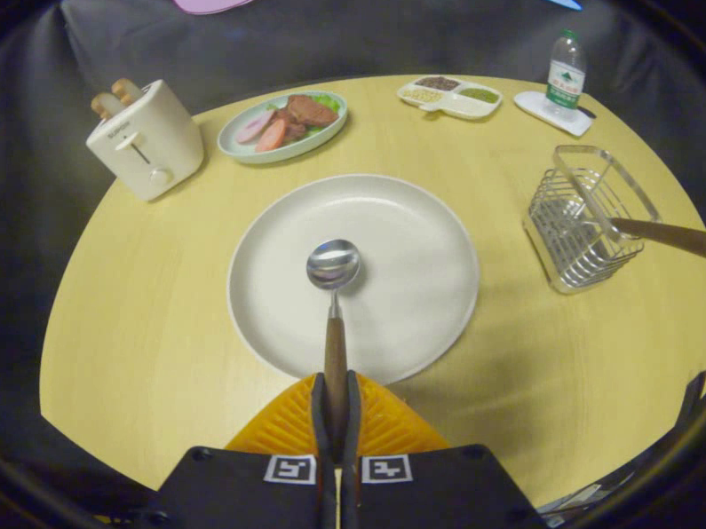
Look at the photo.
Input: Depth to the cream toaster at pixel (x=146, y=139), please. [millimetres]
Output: 294 mm.
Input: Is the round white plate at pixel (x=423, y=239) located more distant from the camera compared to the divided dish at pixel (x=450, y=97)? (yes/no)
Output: No.
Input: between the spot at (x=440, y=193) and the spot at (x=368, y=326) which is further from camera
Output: The spot at (x=440, y=193).
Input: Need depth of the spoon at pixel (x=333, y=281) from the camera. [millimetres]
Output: 242 mm.
